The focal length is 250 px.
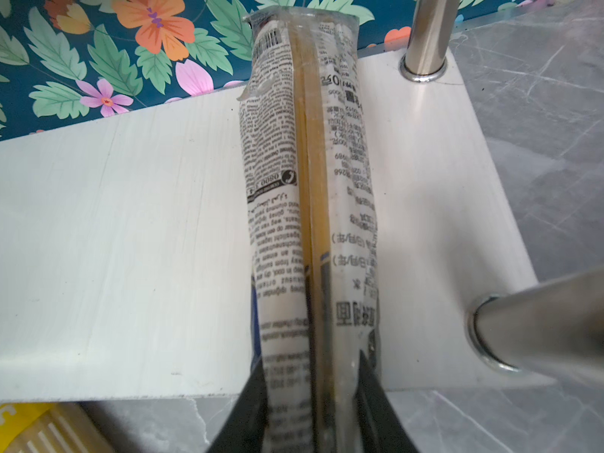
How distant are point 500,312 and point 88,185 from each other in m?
0.271

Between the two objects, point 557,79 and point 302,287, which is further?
point 557,79

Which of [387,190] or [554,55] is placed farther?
[554,55]

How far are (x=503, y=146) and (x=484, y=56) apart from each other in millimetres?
100

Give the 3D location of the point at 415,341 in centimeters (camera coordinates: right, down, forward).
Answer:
(5.3, 5.0, 11.8)

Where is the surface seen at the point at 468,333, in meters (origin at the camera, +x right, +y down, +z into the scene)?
(0.075, 0.045, 0.114)

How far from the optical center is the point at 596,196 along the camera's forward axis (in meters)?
0.178

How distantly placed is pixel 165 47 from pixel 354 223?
0.316m

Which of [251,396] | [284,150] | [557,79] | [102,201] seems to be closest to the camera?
[251,396]

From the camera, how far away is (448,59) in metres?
0.166

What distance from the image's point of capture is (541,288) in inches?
3.09

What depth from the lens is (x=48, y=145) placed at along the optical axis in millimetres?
230

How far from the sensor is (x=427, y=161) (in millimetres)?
146

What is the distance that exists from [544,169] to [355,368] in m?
0.222

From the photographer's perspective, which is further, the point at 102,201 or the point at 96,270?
the point at 102,201

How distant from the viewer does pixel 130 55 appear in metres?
0.290

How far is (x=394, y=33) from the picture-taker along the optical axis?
28.6 cm

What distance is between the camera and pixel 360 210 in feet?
0.344

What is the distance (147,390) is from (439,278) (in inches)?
6.35

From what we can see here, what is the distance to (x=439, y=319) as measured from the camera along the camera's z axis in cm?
11.9

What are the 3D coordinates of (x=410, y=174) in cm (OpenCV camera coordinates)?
(6.4, -2.9, 14.6)

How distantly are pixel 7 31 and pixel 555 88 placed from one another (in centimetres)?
53.0

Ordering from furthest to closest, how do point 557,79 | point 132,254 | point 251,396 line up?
1. point 557,79
2. point 132,254
3. point 251,396
